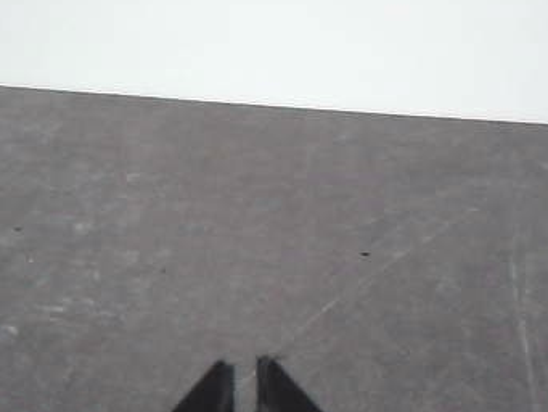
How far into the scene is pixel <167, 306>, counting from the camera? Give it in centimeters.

That's 40.1 cm.

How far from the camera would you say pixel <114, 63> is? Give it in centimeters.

Close to 71.4 cm.

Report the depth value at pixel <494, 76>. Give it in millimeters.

Roughly 721 mm from the viewpoint.

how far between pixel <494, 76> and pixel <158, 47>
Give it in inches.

It's about 12.9 in.

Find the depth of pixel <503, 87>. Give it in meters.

Roughly 0.726 m from the viewpoint.

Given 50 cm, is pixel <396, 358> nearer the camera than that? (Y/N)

Y

